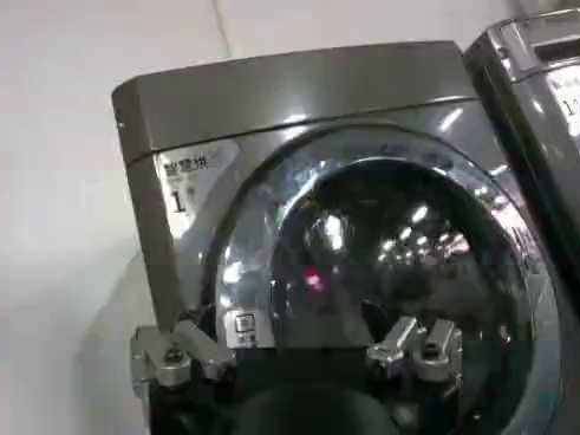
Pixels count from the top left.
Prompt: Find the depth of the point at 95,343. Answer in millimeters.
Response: About 1049 millimetres from the camera.

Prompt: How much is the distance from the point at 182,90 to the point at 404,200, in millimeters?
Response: approx 404 millimetres

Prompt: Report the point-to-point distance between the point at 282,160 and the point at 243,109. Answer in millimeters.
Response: 110 millimetres or so.

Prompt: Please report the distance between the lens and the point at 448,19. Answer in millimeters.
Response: 1784 millimetres from the camera.

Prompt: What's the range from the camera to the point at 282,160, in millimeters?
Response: I'd estimate 585 millimetres.

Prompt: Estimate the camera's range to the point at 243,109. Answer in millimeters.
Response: About 616 millimetres from the camera.

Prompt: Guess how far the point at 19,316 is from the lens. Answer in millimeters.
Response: The point at 19,316 sits about 1030 millimetres away.

